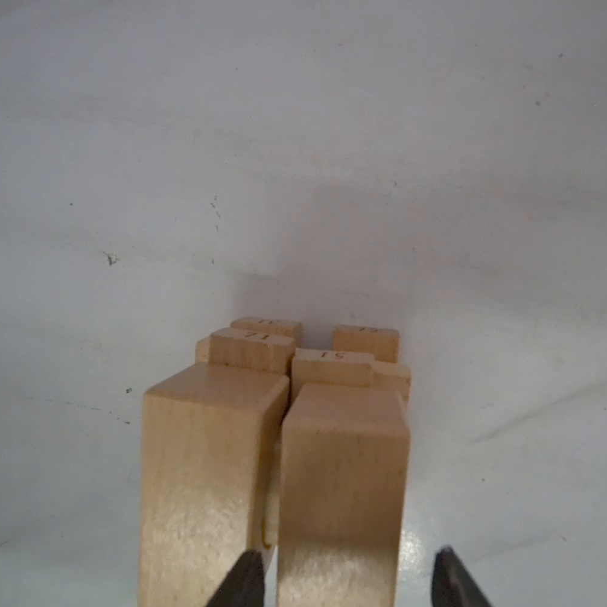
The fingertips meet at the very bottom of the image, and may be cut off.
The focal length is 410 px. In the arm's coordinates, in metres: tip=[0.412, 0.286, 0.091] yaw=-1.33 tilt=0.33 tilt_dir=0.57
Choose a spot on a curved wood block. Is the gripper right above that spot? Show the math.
Curved wood block: pixel (212, 413)
Spot straight below the gripper: (342, 562)
Gap right in the image ≈ -0.031 m
Gap up in the image ≈ 0.034 m
Image right, in the arm's axes = (cos(yaw), sin(yaw)) = (cos(-1.33), sin(-1.33)) = (0.238, -0.971)
Image up, in the arm's axes = (-sin(yaw), cos(yaw)) = (0.971, 0.238)
Move = gap right * image right + gap up * image up = -0.031 * (0.238, -0.971) + 0.034 * (0.971, 0.238) = (0.026, 0.038) m
Target = tip + move = (0.412, 0.286) + (0.026, 0.038) = (0.438, 0.324) m
Length of the move = sqrt(0.026^2 + 0.038^2) = 0.046 m
Lined up (within 0.02 m)? 0.046 >= 0.02, so no
